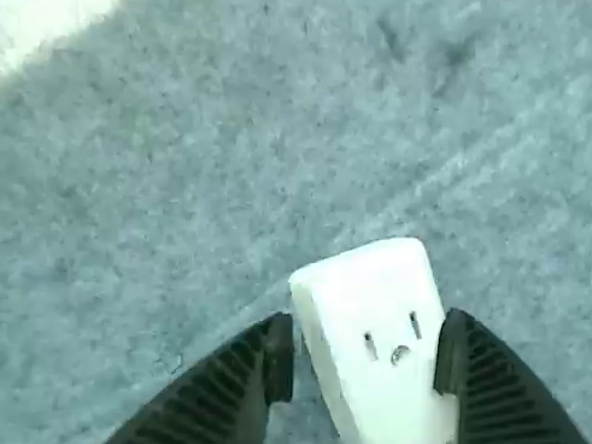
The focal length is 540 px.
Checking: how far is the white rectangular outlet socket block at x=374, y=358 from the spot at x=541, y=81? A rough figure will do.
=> Somewhere around 9 cm.
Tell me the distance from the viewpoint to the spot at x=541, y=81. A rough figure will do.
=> Roughly 14 cm from the viewpoint.
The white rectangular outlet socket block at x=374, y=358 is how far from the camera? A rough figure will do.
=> About 13 cm from the camera.
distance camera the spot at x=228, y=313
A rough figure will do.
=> Somewhere near 15 cm.
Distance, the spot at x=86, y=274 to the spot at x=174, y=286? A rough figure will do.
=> Close to 2 cm.
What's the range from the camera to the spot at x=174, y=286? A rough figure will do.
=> The spot at x=174, y=286 sits about 15 cm away.
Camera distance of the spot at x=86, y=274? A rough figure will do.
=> I'd say 15 cm.
